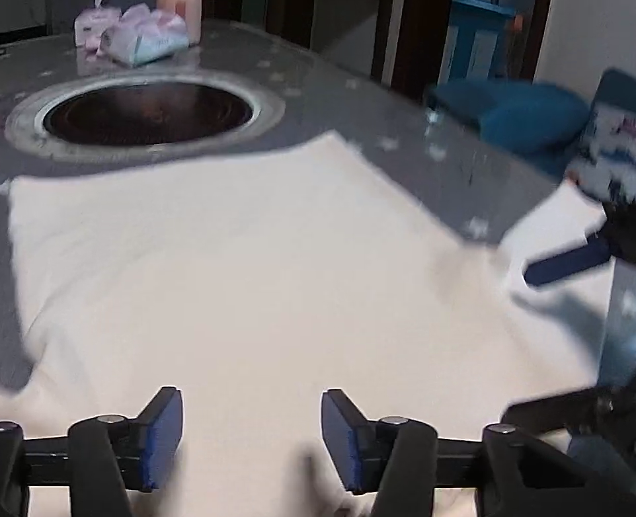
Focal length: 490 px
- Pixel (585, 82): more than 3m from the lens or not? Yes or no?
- no
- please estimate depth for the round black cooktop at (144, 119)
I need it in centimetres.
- 49.0cm
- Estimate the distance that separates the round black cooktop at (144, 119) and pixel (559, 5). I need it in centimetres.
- 192.5cm
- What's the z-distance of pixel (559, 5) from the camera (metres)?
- 1.679m
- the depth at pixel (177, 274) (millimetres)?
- 272mm
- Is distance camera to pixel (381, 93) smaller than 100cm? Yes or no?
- yes
